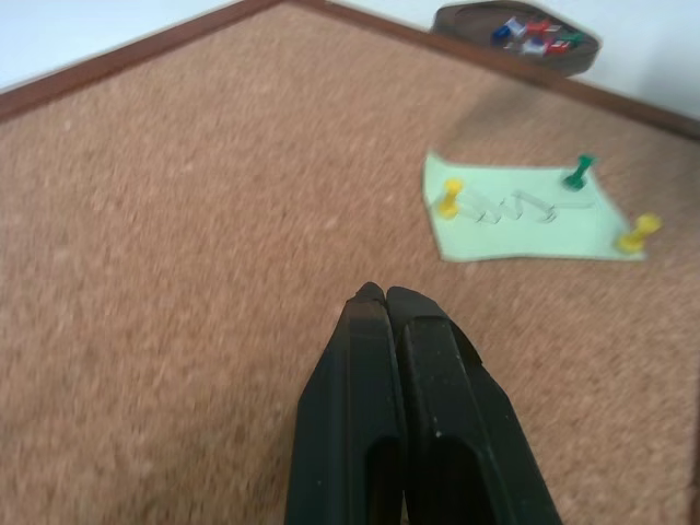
Operator: Distance of pixel (x=322, y=21) from the lens? Reply in plain English.
Robot: The image puts pixel (x=322, y=21) at a depth of 10.4 in.
Operator: Looking at this photo, what's the depth of pixel (x=119, y=454)? Reply in plain English.
Robot: Pixel (x=119, y=454) has a depth from the camera of 3.8 in.
Operator: Where along the depth axis is pixel (x=383, y=235), counting from the camera? Reply in plain English.
Robot: The estimated depth of pixel (x=383, y=235) from the camera is 5.8 in.
Operator: Estimate depth: pixel (x=197, y=281). Reply in plain English.
Robot: Relative to the camera, pixel (x=197, y=281) sits at a depth of 5.1 in.
Operator: Which one is closer to the lens, pixel (x=490, y=326) or pixel (x=226, y=196), in this image? Reply in plain English.
Robot: From the camera's viewpoint, the closer of pixel (x=490, y=326) and pixel (x=226, y=196) is pixel (x=490, y=326).
Operator: Report the depth value at pixel (x=434, y=278). Reply in plain English.
Robot: The depth of pixel (x=434, y=278) is 5.4 in.
